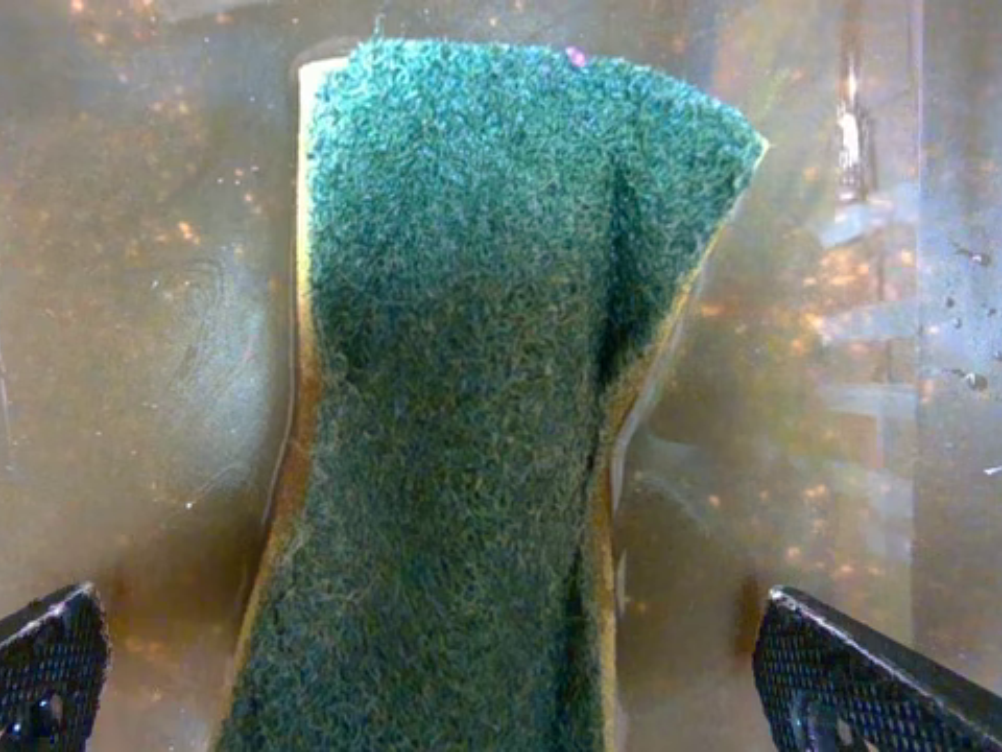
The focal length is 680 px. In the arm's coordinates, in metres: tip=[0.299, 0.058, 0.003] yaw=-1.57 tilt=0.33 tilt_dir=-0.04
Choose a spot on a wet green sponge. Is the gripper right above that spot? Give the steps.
Wet green sponge: pixel (529, 178)
Where the gripper would land: (426, 622)
Gap right in the image ≈ 0.012 m
Gap up in the image ≈ 0.059 m
Image right, in the arm's axes = (cos(yaw), sin(yaw)) = (cos(-1.57), sin(-1.57)) = (0.001, -1.000)
Image up, in the arm's axes = (-sin(yaw), cos(yaw)) = (1.000, 0.001)
Move = gap right * image right + gap up * image up = 0.012 * (0.001, -1.000) + 0.059 * (1.000, 0.001) = (0.059, -0.012) m
Goal = tip + move = (0.299, 0.058) + (0.059, -0.012) = (0.358, 0.046) m
Distance to move = sqrt(0.059^2 + (-0.012)^2) = 0.060 m
Lined up (within 0.02 m)? 0.060 >= 0.02, so no
